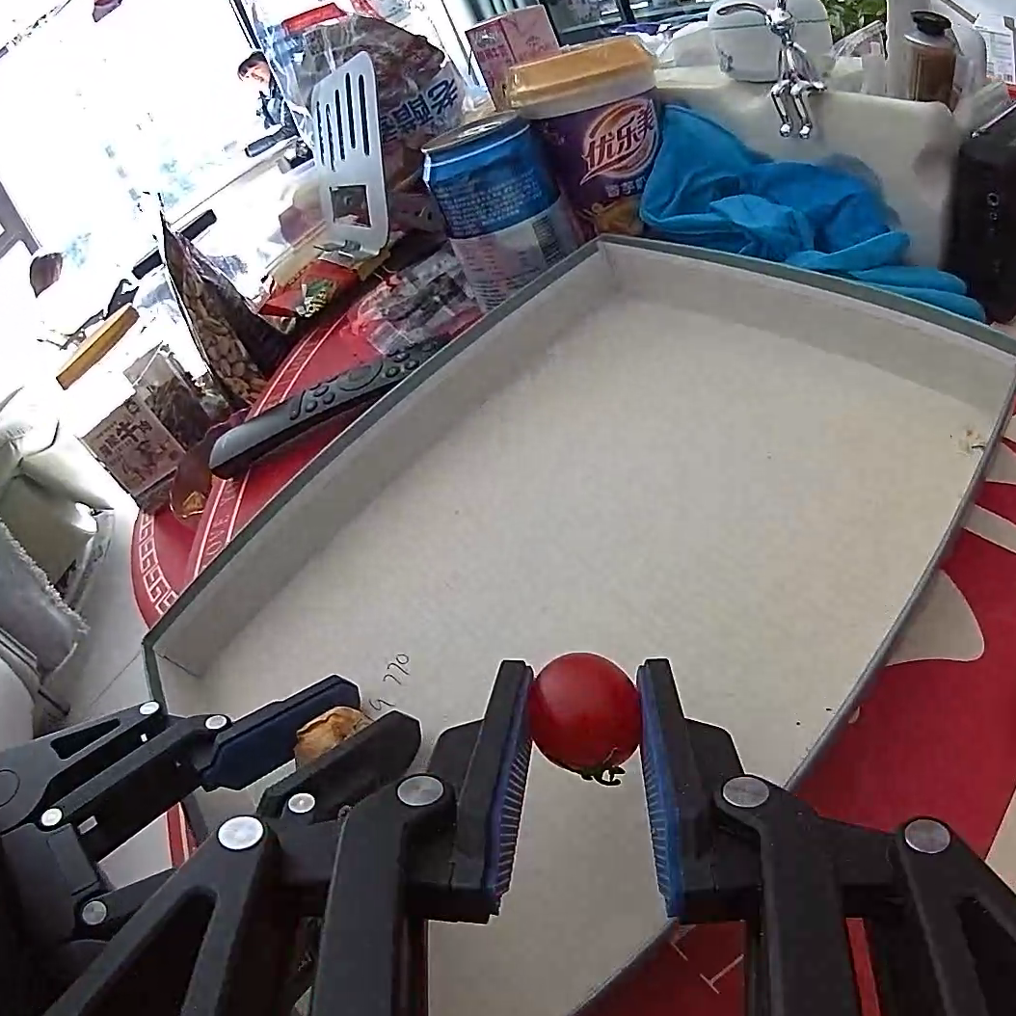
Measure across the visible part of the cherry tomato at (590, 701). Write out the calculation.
True span: about 2.3 cm
Edge pixels: (561, 766), (609, 661)
Span in the image = sqrt((609 - 561)^2 + (766 - 661)^2) = 115 px
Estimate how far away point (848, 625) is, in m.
0.154
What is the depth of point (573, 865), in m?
0.134
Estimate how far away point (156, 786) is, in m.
0.120
